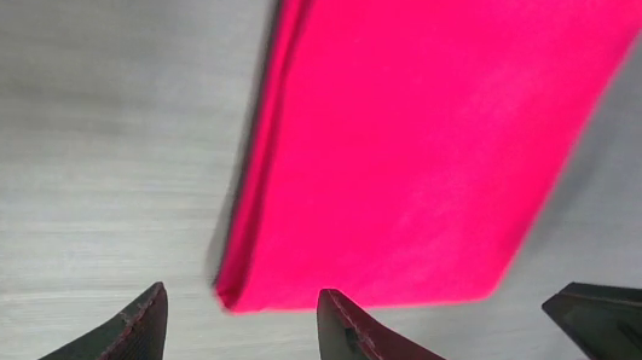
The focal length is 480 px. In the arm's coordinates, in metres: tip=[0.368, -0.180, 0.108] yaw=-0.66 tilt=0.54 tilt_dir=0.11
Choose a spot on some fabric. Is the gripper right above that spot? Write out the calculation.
Fabric: pixel (437, 76)
Spot straight below the gripper: (173, 190)
Error right in the image ~ 0.134 m
Error up in the image ~ 0.043 m
Image right, in the arm's axes = (cos(yaw), sin(yaw)) = (cos(-0.66), sin(-0.66)) = (0.790, -0.613)
Image up, in the arm's axes = (-sin(yaw), cos(yaw)) = (0.613, 0.790)
Move = error right * image right + error up * image up = 0.134 * (0.790, -0.613) + 0.043 * (0.613, 0.790) = (0.132, -0.048) m
Goal = tip + move = (0.368, -0.180) + (0.132, -0.048) = (0.500, -0.228) m
Distance to move = sqrt(0.132**2 + (-0.048)**2) = 0.140 m
Lined up (within 0.02 m)? 0.140 >= 0.02, so no
